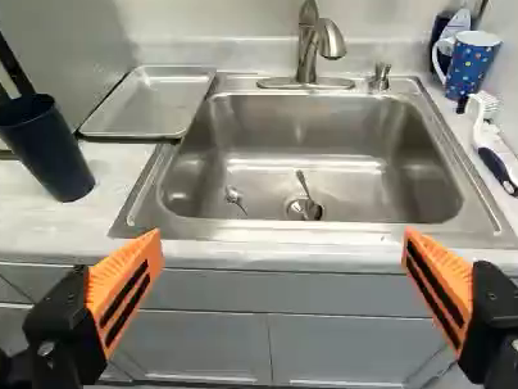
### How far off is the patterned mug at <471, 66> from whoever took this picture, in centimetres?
Around 66.1 cm.

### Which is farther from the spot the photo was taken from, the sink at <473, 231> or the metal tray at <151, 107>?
Looks like the metal tray.

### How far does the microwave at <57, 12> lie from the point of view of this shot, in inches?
Close to 21.5 in.

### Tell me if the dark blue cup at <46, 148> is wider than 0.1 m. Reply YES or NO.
NO.

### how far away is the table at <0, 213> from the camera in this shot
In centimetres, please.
It's 51.1 cm away.

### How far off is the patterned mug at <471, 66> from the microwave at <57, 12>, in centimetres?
approx 83.2 cm

